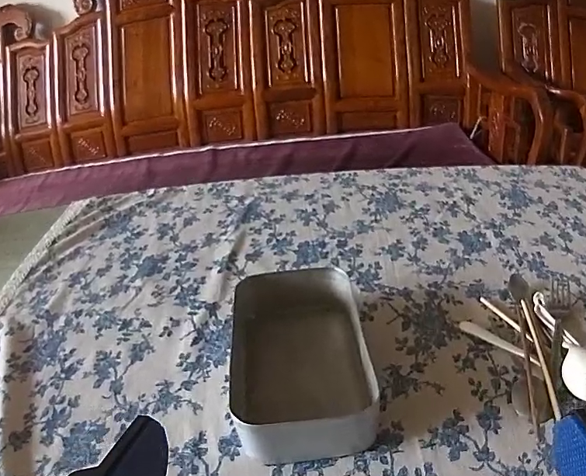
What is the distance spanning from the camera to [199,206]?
820 millimetres

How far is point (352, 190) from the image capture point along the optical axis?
82.1cm

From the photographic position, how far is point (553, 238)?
63.0 centimetres

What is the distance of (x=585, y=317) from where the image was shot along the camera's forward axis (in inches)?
18.60

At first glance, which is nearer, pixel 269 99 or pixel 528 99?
pixel 528 99

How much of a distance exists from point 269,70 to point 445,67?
555mm

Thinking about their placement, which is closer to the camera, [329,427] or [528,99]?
[329,427]

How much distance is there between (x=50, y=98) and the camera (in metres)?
1.49

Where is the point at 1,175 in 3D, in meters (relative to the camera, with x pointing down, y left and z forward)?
(-0.259, 1.113, 1.559)

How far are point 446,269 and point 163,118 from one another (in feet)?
3.90

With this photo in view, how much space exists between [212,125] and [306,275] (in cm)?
110.1

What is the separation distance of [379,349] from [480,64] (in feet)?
4.26

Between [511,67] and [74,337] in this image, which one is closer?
[74,337]

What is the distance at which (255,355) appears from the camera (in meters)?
0.48

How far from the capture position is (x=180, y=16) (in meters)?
1.40

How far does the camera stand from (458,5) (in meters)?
1.34

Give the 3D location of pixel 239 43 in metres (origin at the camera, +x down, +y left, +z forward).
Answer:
(-0.615, 0.183, 1.426)
